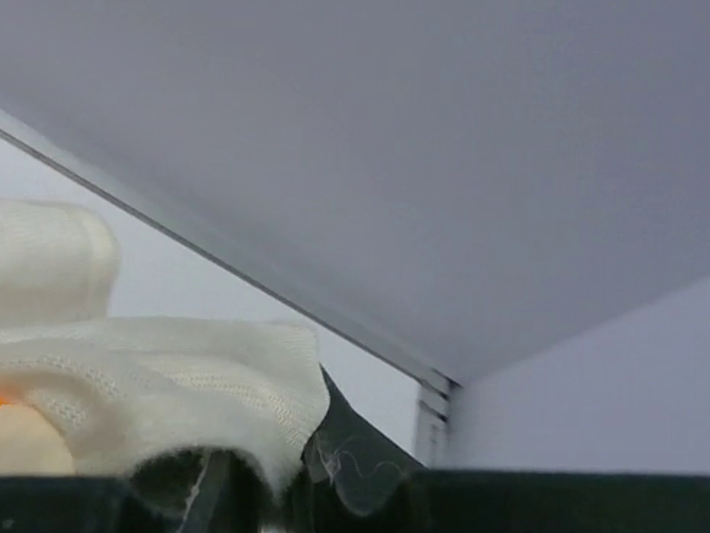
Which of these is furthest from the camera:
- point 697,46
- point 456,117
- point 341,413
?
point 456,117

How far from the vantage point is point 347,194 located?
0.585 meters

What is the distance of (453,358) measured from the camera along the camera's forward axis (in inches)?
29.51

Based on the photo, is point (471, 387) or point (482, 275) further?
point (471, 387)

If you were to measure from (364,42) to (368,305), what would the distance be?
30.9 centimetres

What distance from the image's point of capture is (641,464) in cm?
56.0

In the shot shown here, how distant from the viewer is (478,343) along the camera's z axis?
0.722 metres

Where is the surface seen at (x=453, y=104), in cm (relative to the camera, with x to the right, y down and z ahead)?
(7.5, -12.5, 50.1)

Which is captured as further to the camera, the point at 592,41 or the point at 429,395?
the point at 429,395

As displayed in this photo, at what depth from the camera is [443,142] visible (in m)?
0.528

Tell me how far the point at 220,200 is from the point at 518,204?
0.913 feet

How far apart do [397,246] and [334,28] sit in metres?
0.230

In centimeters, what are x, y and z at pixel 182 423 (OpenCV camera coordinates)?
(-2.7, 2.4, 9.3)

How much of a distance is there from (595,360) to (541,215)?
0.593 feet

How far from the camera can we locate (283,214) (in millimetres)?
615

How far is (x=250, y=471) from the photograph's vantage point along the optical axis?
93 mm

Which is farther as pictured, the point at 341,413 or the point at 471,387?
the point at 471,387

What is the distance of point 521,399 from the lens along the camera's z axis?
0.703 meters

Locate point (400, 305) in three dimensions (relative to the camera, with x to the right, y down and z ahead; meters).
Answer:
(0.047, 0.043, 0.692)

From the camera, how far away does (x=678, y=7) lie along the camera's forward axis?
429 millimetres

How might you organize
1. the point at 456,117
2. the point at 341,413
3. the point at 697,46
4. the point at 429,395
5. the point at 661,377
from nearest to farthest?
1. the point at 341,413
2. the point at 697,46
3. the point at 456,117
4. the point at 661,377
5. the point at 429,395

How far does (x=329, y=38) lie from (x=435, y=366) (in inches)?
16.84

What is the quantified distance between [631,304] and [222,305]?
15.70 inches
